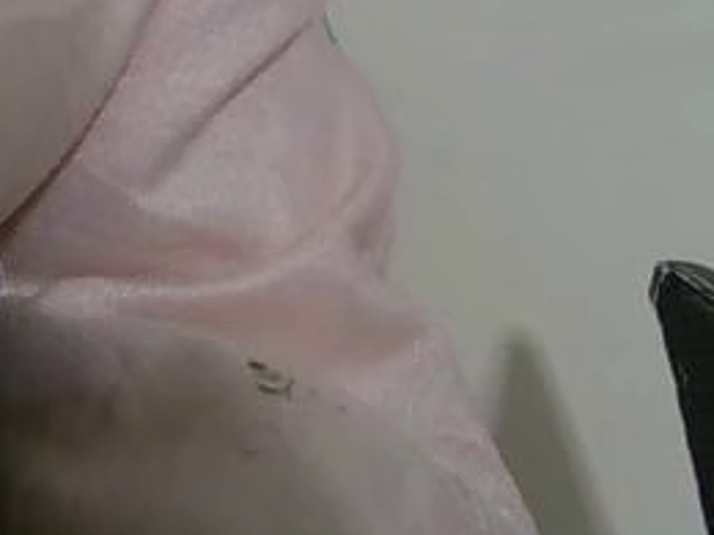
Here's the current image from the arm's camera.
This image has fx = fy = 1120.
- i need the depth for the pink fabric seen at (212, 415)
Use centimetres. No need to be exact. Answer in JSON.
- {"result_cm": 10}
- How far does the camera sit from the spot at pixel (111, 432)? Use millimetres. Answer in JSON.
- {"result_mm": 97}
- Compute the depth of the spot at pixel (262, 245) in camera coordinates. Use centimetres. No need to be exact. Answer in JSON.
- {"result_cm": 12}
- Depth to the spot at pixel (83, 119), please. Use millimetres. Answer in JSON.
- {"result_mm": 105}
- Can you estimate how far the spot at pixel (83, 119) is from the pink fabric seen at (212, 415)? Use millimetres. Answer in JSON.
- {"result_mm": 32}
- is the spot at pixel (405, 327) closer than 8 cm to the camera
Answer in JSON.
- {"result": false}
